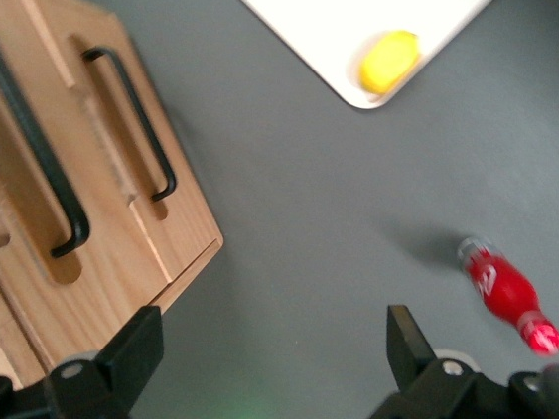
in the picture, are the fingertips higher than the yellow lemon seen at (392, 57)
No.
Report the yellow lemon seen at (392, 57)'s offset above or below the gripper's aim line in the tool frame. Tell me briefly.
Shift 16 cm up.
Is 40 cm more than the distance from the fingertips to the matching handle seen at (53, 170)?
Yes
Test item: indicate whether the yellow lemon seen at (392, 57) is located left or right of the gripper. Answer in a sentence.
The yellow lemon seen at (392, 57) lies to the gripper's right.
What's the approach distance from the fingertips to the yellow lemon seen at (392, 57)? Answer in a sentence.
Along the gripper's pointing direction, the yellow lemon seen at (392, 57) lies ahead of the fingertips by 30 cm.
